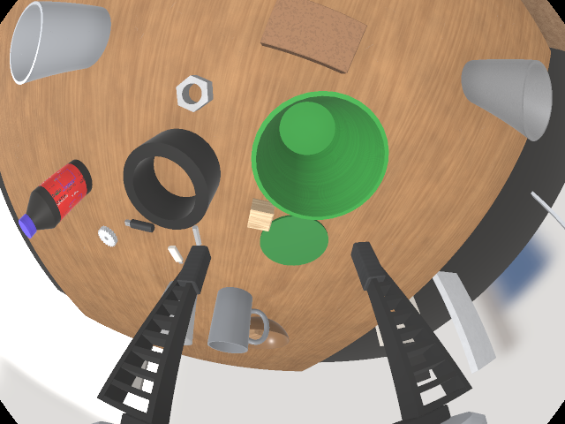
est. distance the cube at pixel (260, 215) to the coaster at pixel (294, 240) (cm): 7.7
the point at (249, 145) camera depth (cm): 21.4
the nut at pixel (185, 95) depth from viewpoint (cm): 17.2
estimated depth of the box at pixel (313, 34) (cm): 13.1
